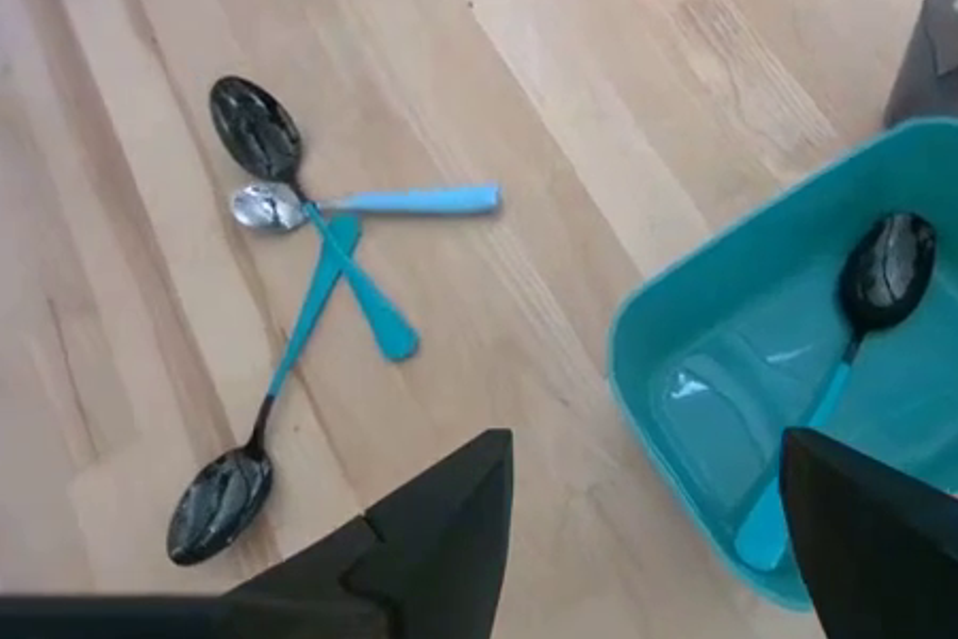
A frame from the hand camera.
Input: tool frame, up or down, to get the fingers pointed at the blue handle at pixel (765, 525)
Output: down
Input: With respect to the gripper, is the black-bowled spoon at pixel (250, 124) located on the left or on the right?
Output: left
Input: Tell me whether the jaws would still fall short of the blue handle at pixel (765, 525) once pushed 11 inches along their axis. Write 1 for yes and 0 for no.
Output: 0
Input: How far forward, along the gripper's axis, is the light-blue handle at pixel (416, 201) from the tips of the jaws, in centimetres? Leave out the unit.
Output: 30.4
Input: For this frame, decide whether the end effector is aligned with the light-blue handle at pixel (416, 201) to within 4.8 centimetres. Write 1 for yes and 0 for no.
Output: 0
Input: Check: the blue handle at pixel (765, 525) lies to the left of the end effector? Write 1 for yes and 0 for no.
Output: 0
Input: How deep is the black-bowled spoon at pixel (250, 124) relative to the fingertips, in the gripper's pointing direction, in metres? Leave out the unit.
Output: 0.322
